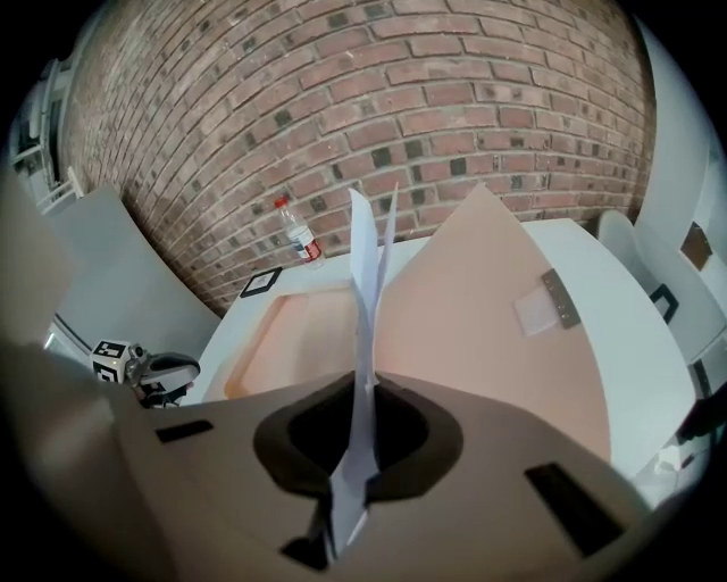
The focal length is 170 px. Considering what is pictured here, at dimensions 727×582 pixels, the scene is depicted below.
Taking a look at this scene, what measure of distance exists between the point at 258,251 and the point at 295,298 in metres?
0.31

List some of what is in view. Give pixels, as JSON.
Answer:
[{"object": "folder", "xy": [487, 306]}, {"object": "sheet", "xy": [367, 284]}]

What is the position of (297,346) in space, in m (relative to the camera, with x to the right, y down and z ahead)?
(-0.131, 0.115, 0.321)

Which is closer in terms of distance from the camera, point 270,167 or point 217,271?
point 270,167

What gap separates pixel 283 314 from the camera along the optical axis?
0.38 meters

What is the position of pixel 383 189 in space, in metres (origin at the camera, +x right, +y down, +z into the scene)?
(0.053, -0.251, 0.398)

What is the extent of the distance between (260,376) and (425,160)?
1.949 ft

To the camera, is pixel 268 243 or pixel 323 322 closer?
pixel 323 322

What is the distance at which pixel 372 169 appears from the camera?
1.201 feet

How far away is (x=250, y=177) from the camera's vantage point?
0.38 m

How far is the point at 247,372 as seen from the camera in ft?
0.98

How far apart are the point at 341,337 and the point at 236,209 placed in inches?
20.05

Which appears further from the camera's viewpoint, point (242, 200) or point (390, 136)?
point (242, 200)

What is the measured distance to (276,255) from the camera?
0.56m

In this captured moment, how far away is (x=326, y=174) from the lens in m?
0.38

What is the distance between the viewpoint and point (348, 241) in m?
0.51

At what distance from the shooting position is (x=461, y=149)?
0.31 meters

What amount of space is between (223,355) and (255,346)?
0.18 meters
